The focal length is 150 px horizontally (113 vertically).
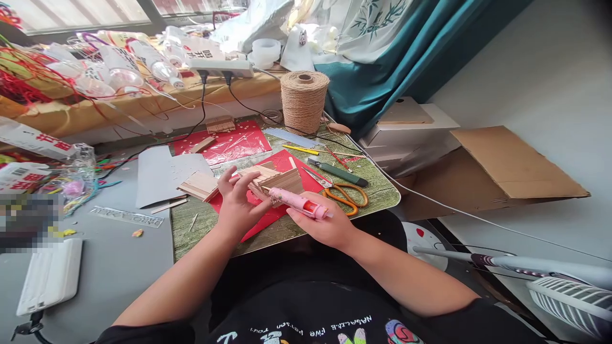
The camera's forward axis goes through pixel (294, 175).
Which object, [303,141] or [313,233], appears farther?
[303,141]

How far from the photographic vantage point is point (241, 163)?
46.4cm

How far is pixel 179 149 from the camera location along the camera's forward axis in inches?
19.73

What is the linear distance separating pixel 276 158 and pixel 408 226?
1.078 meters

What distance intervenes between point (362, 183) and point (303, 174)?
0.165 m

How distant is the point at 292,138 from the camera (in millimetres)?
521

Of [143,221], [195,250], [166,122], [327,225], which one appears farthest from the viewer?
[166,122]

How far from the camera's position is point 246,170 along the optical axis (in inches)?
12.87

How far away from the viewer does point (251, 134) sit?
0.536 meters

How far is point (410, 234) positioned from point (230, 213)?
1.155m

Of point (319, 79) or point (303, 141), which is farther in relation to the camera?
point (303, 141)

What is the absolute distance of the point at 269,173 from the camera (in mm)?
292

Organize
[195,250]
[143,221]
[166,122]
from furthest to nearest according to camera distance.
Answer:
[166,122], [143,221], [195,250]

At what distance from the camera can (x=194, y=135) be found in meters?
0.538

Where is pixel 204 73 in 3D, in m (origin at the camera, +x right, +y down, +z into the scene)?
(-0.245, -0.371, 0.413)

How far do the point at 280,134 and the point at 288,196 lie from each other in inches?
15.01

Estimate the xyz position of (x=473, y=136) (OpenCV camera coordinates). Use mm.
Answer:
(721, -211, 611)

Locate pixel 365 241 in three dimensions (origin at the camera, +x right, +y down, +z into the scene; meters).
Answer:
(0.113, 0.139, 0.241)

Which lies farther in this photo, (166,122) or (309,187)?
(166,122)

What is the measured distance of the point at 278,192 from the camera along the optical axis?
24.5 centimetres

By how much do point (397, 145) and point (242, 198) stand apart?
0.777m

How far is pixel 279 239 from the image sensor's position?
35.1 centimetres

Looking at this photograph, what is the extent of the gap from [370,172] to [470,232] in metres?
0.869
